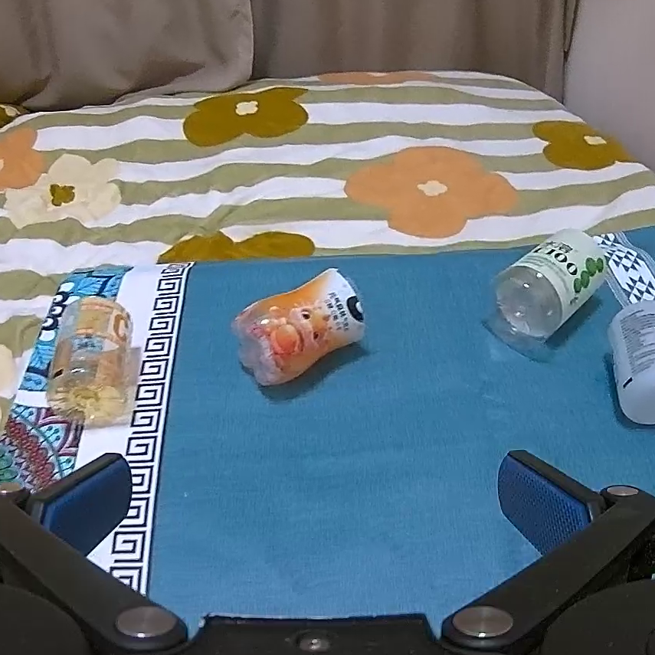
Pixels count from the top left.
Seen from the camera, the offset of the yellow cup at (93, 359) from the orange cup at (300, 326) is 13.8 centimeters left, 2.2 centimeters down and 2.0 centimeters back.
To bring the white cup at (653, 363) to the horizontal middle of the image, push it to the left.
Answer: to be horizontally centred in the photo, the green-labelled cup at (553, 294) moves left.
